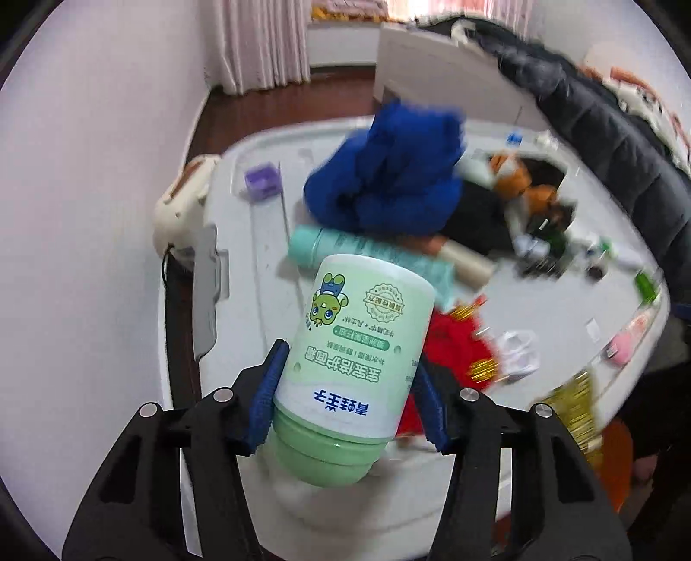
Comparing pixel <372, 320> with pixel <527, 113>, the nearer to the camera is pixel <372, 320>.
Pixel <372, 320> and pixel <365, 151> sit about thirteen centimetres from each other.
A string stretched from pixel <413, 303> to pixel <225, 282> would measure fifteen centimetres.
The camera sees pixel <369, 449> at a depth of eight centimetres.
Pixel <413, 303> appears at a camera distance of nine centimetres.
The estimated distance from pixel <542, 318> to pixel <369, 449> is twenty centimetres.
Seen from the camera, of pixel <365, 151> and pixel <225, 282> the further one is pixel <225, 282>.
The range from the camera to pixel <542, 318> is nineteen centimetres.
